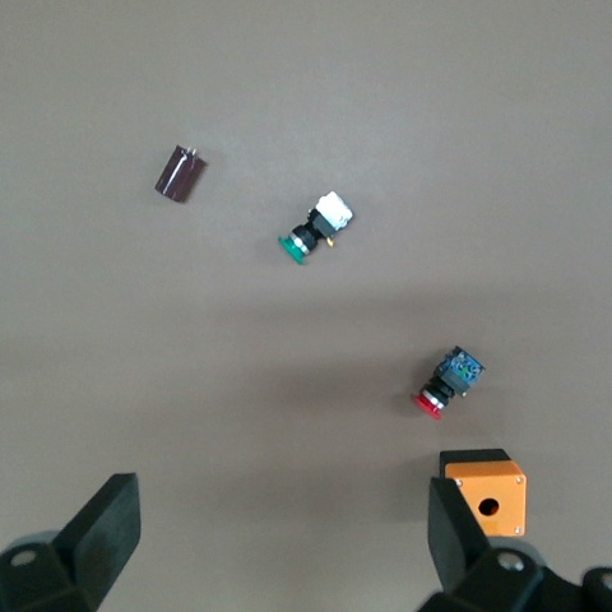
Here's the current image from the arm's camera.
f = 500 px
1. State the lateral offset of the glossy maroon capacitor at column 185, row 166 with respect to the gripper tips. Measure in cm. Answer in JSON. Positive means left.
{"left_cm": 12.3}
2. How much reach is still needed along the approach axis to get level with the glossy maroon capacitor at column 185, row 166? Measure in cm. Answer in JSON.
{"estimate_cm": 35.7}
